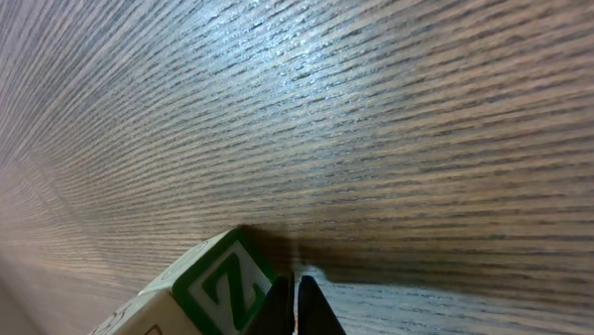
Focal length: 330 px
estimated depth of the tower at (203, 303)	8 centimetres
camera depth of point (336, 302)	10 centimetres
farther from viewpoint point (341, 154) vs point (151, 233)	point (151, 233)
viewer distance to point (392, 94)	6 centimetres
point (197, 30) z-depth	8 centimetres
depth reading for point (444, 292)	8 centimetres
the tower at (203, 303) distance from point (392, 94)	7 centimetres
